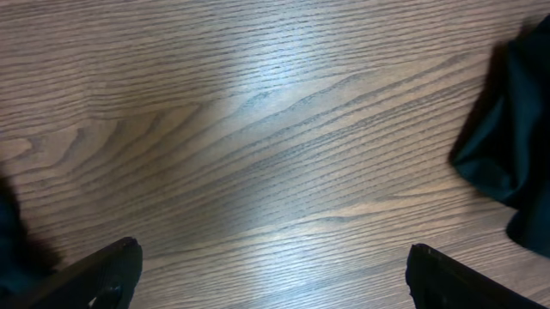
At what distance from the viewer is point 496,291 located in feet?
0.20

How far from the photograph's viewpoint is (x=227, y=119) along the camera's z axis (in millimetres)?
231

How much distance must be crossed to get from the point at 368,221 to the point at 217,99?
0.18 metres

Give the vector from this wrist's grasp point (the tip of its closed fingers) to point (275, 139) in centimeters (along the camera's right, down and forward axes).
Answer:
(0.0, -4.7, 14.6)

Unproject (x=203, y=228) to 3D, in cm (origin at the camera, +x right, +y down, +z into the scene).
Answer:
(-6.5, 6.5, 24.8)

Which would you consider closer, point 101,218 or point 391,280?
point 101,218

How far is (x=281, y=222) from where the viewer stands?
25.9 cm

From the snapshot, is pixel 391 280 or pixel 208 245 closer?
pixel 208 245

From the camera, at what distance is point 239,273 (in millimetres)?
263

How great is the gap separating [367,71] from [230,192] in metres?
0.16

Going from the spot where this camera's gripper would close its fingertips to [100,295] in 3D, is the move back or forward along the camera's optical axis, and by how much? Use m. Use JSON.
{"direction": "back", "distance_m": 0.020}

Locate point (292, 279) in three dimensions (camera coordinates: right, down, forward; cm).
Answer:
(1.6, 12.2, 27.4)

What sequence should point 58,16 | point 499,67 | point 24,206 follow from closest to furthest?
point 58,16, point 24,206, point 499,67

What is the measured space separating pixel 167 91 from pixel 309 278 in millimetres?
218

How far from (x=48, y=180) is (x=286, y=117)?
7.76 inches

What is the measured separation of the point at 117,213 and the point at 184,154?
0.07 meters

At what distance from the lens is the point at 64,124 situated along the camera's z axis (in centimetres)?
21.2

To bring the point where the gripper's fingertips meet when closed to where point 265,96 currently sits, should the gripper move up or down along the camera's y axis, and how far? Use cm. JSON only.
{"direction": "up", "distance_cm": 8.3}

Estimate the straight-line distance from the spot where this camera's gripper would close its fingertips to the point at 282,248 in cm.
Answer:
17.8

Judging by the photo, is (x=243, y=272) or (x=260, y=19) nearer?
(x=260, y=19)

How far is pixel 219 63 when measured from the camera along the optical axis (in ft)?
0.72

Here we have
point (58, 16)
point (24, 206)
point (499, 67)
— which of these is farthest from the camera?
point (499, 67)

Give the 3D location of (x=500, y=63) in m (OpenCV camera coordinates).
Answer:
(0.211, -0.087, 0.259)

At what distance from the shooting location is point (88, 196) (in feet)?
0.74

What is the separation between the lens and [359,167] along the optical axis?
10.21 inches

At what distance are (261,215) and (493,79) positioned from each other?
25.4cm

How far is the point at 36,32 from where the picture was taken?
197mm
